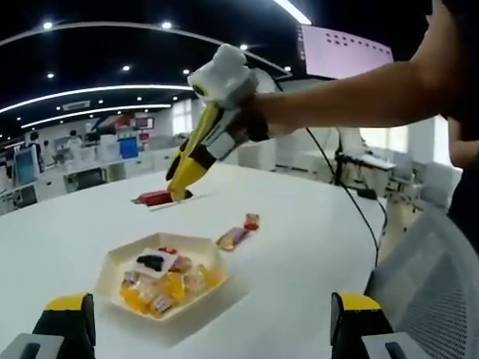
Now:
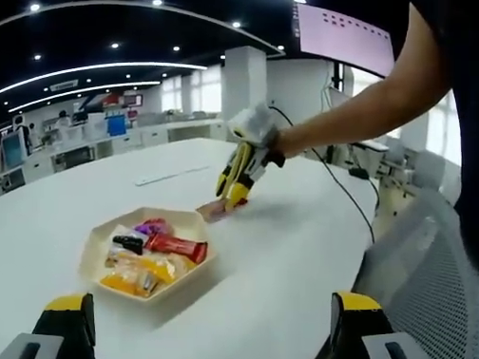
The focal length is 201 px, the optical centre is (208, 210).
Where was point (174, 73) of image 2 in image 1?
[184, 96]
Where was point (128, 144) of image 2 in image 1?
[140, 168]
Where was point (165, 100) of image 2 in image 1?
[176, 123]
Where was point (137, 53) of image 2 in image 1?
[148, 76]
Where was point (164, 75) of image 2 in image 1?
[175, 98]
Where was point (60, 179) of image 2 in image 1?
[72, 200]
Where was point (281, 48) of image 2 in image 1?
[288, 70]
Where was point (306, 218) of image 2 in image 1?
[316, 241]
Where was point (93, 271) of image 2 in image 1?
[109, 290]
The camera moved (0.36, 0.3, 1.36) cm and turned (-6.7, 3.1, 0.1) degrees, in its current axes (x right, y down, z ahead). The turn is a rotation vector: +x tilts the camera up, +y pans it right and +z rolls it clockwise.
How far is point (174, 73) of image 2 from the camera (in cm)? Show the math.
Match in image 1: (184, 96)
Lens distortion: too large to triangulate
Depth by eye ≈ 539.3 cm
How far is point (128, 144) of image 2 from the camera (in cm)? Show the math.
Match in image 1: (140, 168)
Lens distortion: too large to triangulate
Depth by eye ≈ 233.9 cm
